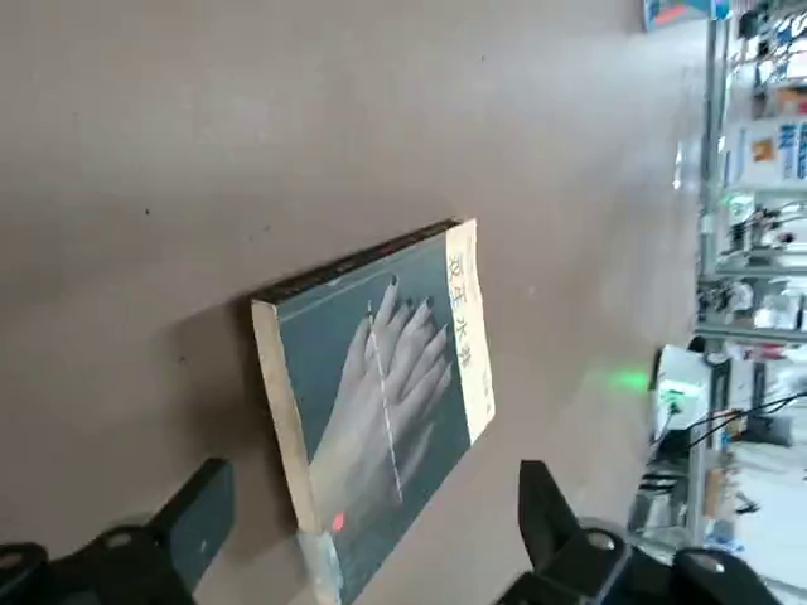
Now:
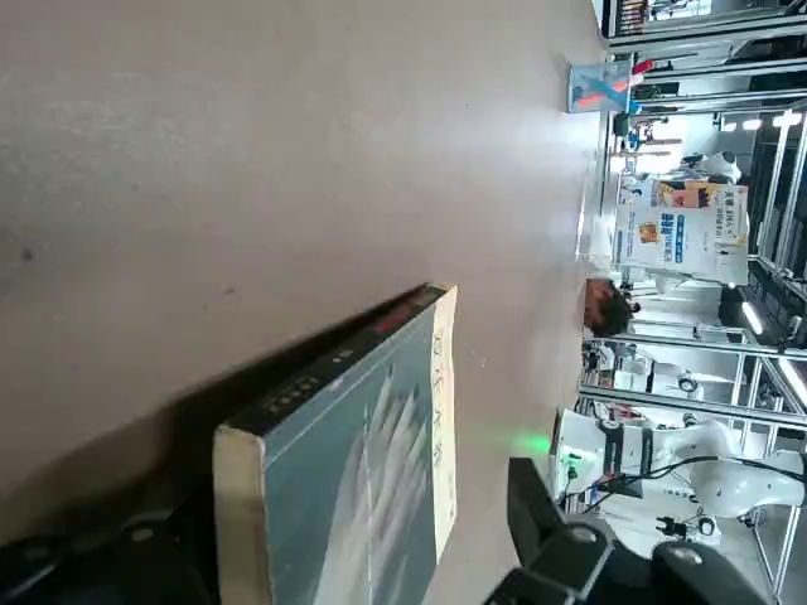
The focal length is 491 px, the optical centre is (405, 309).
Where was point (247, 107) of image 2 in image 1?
[266, 105]
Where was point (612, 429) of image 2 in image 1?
[718, 363]
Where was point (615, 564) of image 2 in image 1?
on the gripper
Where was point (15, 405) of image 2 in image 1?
[151, 289]
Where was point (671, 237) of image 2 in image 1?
[792, 152]
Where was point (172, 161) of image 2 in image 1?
[219, 149]
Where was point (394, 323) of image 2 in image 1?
[398, 246]
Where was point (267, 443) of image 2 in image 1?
[279, 308]
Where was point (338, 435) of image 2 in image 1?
[342, 316]
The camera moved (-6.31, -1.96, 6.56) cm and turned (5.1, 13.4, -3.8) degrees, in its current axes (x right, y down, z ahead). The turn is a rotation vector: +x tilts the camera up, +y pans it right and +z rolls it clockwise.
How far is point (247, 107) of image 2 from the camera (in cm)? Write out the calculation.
Same point in image 1: (266, 105)
Lens distortion: small
Without the rotation = (266, 105) rotated by (-5.1, -13.4, 3.8) degrees = (152, 125)
Disparity in x = 152 - 247 = -95 px
Pixels from centre = 152 - 405 = -253 px
Depth = (focal length · move right - pixels from centre · move ahead) / disparity = (491 · (-6.31) - (-253) · 6.56) / (-95) = (-3098.21 - (-1659.68)) / (-95) = -1438.53 / (-95) = 15.1 cm
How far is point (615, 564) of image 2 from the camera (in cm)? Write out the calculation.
Same point in image 1: it moves with the camera, so can't triangulate
Estimated depth ≈ 9.4 cm
